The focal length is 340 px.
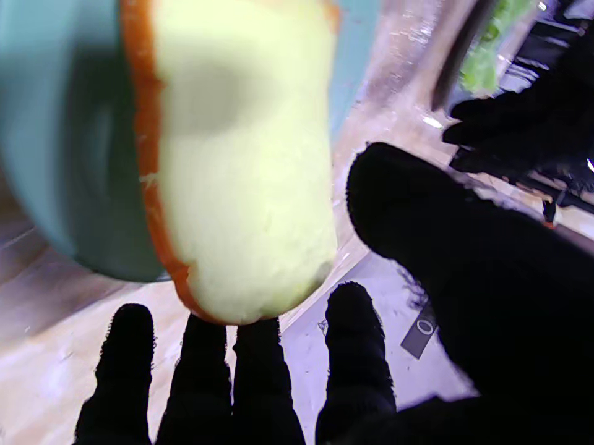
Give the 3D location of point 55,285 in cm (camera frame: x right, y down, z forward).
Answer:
(-10.2, 2.7, 13.7)

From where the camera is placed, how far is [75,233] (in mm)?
107

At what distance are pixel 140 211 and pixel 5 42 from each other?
0.071m

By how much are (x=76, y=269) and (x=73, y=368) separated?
7.5cm

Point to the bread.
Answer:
(242, 173)

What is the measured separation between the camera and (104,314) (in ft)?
0.564

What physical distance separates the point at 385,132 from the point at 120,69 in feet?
0.973

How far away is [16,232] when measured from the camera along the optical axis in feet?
0.365

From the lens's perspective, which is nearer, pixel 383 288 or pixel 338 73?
pixel 338 73

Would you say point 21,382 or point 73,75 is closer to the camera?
point 73,75

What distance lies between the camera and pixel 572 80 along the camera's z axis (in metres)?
0.224

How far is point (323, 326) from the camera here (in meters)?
0.581

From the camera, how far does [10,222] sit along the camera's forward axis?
0.108 metres

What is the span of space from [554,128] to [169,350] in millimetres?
309

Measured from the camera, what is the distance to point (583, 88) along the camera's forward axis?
0.218 metres

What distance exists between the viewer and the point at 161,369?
26.3 centimetres

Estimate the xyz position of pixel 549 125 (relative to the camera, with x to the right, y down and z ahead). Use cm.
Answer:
(16.5, -6.4, 22.9)
